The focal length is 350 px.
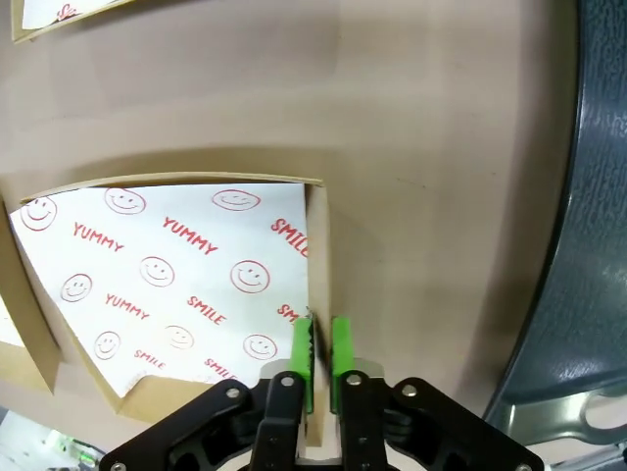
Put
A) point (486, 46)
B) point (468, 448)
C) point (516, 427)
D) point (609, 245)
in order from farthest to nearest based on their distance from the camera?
point (516, 427) > point (609, 245) > point (486, 46) > point (468, 448)

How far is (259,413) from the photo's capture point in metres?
0.093

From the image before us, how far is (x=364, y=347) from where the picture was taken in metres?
0.173

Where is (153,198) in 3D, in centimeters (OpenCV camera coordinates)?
(-5.9, -1.7, 12.1)

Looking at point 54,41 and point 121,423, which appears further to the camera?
point 121,423

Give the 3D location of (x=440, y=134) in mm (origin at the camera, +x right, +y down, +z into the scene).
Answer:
(47, -41, 123)

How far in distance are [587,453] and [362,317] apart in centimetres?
31.5

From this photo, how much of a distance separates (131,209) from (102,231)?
1.8 centimetres

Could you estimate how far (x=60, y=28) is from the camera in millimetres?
107

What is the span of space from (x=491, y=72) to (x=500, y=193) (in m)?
0.049

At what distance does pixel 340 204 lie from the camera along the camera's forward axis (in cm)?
13.9

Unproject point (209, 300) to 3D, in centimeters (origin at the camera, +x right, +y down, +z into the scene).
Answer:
(-4.6, 2.4, 14.9)

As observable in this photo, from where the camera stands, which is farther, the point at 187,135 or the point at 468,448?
the point at 187,135

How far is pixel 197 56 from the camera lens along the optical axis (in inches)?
4.52

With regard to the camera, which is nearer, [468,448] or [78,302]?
[468,448]

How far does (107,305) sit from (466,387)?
7.80 inches

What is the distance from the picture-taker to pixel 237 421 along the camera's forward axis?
0.293 ft

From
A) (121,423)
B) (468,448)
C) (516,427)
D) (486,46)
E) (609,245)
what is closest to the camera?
(468,448)

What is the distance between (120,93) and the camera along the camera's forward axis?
12.2cm

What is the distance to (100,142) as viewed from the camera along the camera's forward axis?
132mm

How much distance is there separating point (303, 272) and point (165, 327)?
7.5 centimetres

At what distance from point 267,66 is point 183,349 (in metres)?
0.136

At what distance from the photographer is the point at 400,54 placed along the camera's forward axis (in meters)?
0.111
